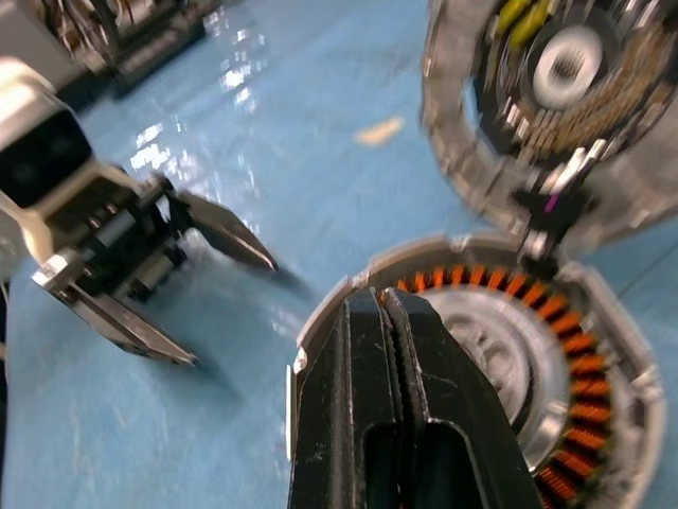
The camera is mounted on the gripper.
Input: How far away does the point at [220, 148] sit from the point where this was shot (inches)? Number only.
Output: 14.6
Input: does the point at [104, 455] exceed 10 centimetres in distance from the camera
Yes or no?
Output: yes
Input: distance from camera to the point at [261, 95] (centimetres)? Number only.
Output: 41.3
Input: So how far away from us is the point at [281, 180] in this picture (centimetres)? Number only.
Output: 28.3
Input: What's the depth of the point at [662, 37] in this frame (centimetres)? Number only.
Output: 8.6
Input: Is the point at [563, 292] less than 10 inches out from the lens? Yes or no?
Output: yes
